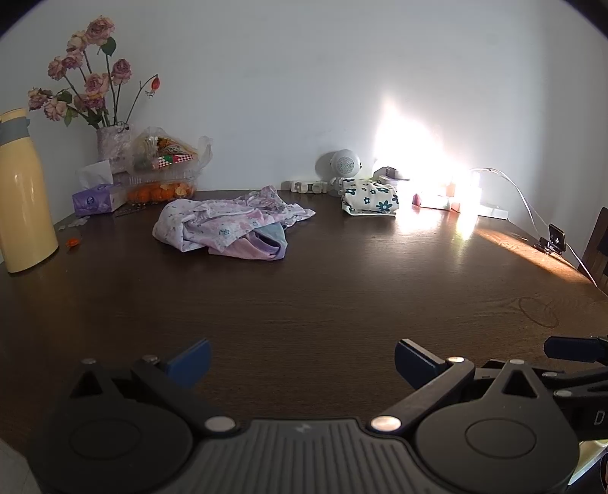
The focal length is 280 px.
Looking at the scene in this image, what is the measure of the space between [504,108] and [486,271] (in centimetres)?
69.8

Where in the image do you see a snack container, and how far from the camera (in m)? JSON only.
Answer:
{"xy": [163, 178], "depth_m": 0.626}

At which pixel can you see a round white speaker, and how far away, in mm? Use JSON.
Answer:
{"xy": [344, 163], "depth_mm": 707}

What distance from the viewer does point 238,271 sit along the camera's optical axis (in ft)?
1.22

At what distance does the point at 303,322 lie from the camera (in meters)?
0.29

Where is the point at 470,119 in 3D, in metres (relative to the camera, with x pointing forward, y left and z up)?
(0.678, -0.526, 0.489)

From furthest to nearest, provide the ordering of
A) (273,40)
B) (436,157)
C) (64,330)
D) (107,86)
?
(436,157) > (273,40) > (107,86) > (64,330)

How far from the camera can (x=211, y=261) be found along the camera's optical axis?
1.293 feet

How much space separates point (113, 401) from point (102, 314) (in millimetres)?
285

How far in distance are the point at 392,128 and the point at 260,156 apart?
394 mm

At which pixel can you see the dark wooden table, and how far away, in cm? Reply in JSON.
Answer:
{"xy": [323, 296], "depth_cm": 33.0}

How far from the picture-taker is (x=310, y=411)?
0.20 m

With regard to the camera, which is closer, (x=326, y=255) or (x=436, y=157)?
(x=326, y=255)

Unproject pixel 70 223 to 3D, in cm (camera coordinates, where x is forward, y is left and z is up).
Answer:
(54.6, 61.2, 13.6)

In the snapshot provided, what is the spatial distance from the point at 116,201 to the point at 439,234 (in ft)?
2.61

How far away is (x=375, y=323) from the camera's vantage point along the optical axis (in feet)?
0.95

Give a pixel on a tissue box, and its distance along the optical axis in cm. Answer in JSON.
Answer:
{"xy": [99, 198], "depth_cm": 57.7}

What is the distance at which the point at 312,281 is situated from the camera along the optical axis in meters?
0.36

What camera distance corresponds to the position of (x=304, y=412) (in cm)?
19.5

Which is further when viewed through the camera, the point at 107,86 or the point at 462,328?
the point at 107,86

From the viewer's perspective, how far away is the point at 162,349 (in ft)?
0.78

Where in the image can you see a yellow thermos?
[22, 193]
